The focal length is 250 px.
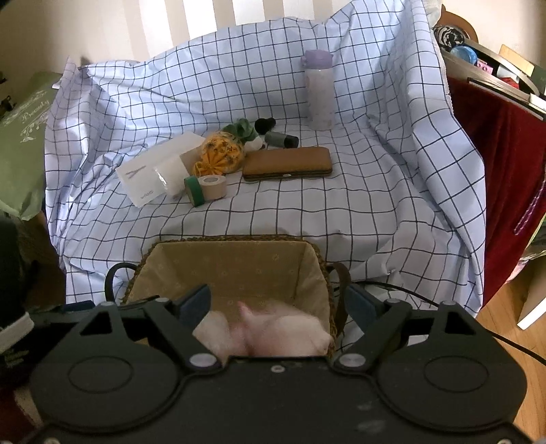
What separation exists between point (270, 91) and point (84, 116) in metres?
0.46

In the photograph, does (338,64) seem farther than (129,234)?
Yes

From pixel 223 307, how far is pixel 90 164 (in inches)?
18.73

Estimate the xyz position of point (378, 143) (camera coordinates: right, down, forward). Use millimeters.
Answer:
(187, -157, 444)

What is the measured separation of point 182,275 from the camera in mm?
350

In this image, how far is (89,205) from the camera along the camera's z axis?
42.9cm

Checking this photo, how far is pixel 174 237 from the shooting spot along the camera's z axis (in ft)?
1.14

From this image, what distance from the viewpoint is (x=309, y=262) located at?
12.50 inches

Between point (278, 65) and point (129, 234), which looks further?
point (278, 65)

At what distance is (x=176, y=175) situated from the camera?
0.40 meters

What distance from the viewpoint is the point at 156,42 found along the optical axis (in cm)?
49.7

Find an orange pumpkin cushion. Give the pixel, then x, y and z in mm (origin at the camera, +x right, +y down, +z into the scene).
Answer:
(222, 153), at (-98, -125, 420)

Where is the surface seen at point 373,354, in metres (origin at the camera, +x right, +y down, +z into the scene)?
(0.024, 0.033, 0.056)

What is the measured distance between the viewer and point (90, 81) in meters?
0.49

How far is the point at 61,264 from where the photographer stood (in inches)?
15.09

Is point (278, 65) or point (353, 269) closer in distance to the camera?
point (353, 269)

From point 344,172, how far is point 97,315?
0.39 meters

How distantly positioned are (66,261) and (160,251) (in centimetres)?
22.0

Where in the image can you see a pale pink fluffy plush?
[286, 329]
